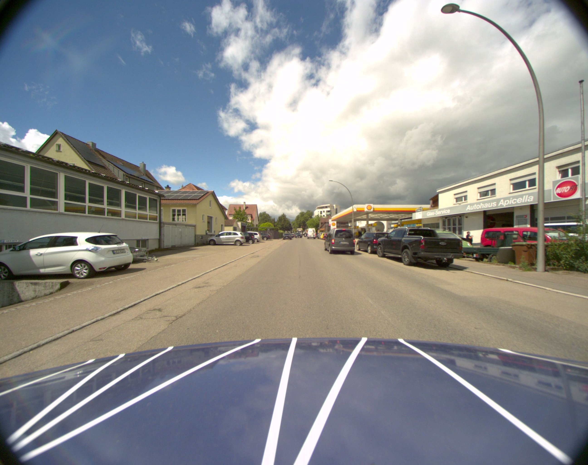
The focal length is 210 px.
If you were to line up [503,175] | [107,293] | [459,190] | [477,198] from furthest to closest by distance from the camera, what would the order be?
[459,190] > [477,198] > [503,175] > [107,293]

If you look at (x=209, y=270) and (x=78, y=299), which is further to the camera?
(x=209, y=270)

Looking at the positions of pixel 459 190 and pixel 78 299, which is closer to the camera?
pixel 78 299

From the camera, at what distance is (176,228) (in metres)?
18.3

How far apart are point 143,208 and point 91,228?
4917mm

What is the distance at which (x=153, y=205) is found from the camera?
16.3m

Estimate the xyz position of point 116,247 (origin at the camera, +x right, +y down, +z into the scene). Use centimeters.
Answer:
(-658, 47, 762)

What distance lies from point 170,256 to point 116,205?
604 centimetres

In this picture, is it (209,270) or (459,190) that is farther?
(459,190)

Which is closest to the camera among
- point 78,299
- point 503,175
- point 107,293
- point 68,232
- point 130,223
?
point 78,299

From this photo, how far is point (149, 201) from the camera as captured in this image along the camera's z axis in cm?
1621

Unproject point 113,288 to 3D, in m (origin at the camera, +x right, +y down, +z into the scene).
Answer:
(-5.38, 1.60, 6.13)

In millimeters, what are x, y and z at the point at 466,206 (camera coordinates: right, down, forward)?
(18338, -3001, 22074)

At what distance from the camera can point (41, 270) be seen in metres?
6.70

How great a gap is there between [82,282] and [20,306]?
4.57ft

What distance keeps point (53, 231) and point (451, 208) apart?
108 ft

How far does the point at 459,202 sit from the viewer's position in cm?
2486

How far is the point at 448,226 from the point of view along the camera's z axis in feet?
85.6

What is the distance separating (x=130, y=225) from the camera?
13564mm

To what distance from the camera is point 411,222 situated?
4732 cm

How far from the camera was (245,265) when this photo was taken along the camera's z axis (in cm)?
1069

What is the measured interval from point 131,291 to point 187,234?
15347 mm

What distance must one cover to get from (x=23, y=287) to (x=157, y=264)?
4.54m
